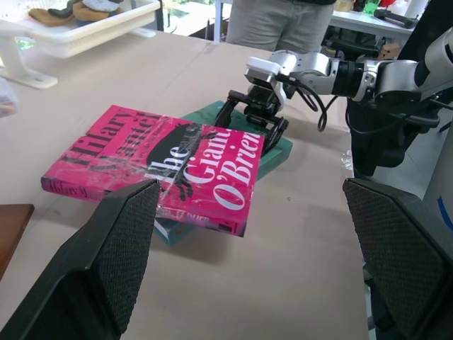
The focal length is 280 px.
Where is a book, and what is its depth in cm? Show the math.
Position in the image: (205, 166)
Edge pixels: (74, 144), (253, 186)
Apparent size = √((253 − 74)² + (186 − 144)²) = 184 px
Real size ≈ 21.1 cm
Depth = focal length × real size ÷ apparent size = 280 × 21.1 ÷ 184 = 32.1 cm
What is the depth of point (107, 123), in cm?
35.1
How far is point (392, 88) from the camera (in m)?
0.390
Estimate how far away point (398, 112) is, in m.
0.422
